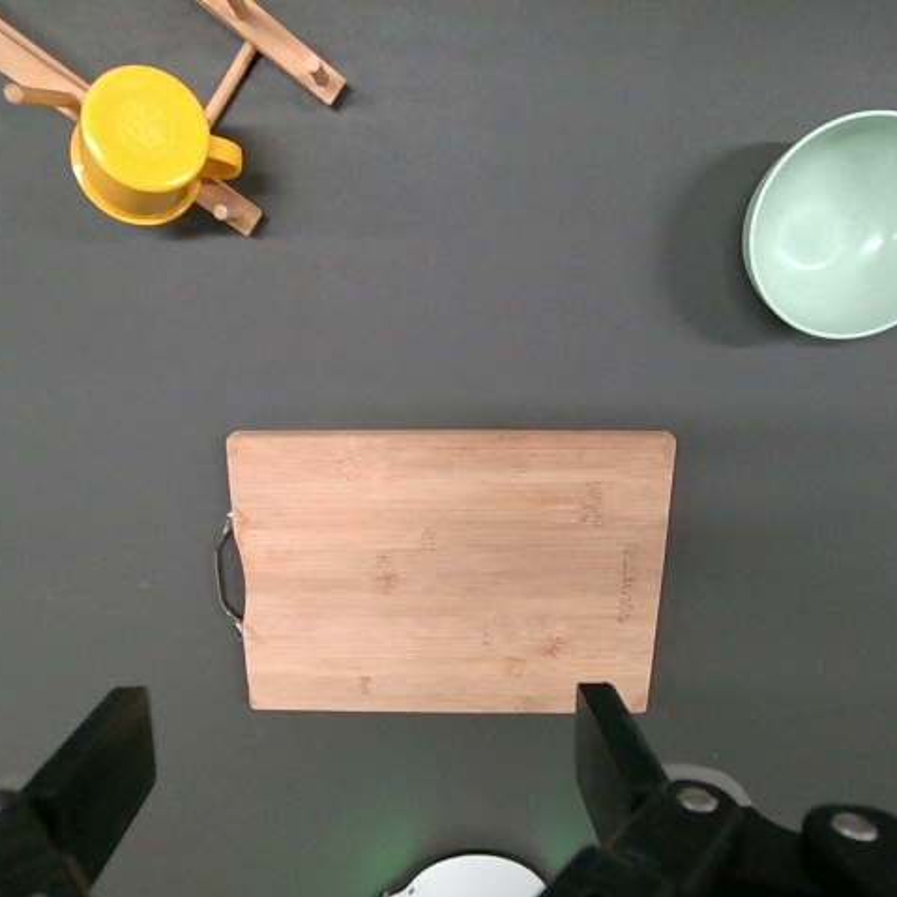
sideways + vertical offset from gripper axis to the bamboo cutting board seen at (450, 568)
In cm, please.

3.9 centimetres to the right / 5.9 centimetres down

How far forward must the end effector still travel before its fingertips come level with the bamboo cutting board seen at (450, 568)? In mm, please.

396 millimetres

